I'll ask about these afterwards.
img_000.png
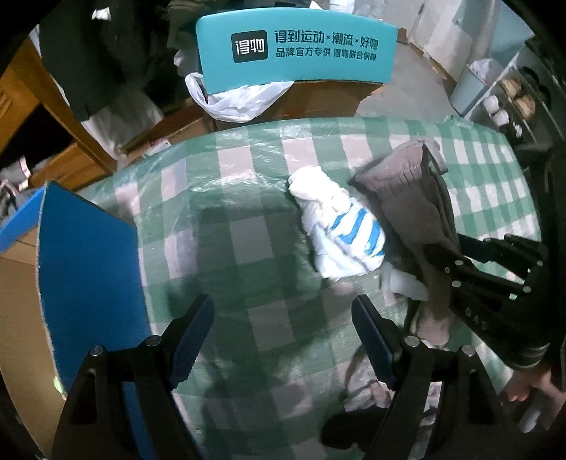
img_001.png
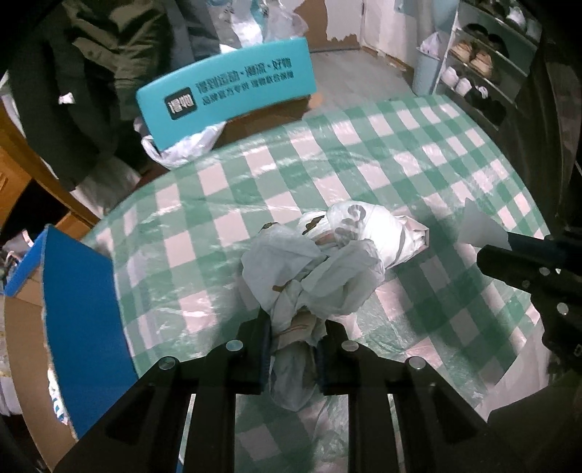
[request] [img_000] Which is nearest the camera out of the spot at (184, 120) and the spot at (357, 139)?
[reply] Of the spot at (357, 139) and the spot at (184, 120), the one nearer the lens is the spot at (357, 139).
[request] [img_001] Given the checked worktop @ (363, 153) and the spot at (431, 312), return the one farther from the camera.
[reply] Ranking the checked worktop @ (363, 153) and the spot at (431, 312) by depth, the farther comes out as the checked worktop @ (363, 153).
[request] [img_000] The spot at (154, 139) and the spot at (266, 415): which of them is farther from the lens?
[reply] Between the spot at (154, 139) and the spot at (266, 415), the greater distance from the camera belongs to the spot at (154, 139).
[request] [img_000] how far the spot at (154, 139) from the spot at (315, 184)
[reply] The spot at (315, 184) lies at a distance from the spot at (154, 139) of about 58.4 centimetres.
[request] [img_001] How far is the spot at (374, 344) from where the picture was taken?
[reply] The estimated depth of the spot at (374, 344) from the camera is 18.0 centimetres.
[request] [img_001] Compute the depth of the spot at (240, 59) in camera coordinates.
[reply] The z-distance from the camera to the spot at (240, 59) is 28.8 centimetres.
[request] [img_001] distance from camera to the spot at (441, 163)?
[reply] Relative to the camera, the spot at (441, 163) sits at a depth of 25.0 centimetres.
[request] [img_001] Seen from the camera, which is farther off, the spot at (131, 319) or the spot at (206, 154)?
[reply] Of the two, the spot at (131, 319) and the spot at (206, 154), the farther is the spot at (206, 154).
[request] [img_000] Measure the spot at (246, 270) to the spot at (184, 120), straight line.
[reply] The direct distance between the spot at (246, 270) and the spot at (184, 120) works out to 52.7 centimetres.
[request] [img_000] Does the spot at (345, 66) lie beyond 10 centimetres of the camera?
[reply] yes
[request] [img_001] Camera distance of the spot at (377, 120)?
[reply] From where the picture was taken, the spot at (377, 120) is about 26.5 centimetres away.
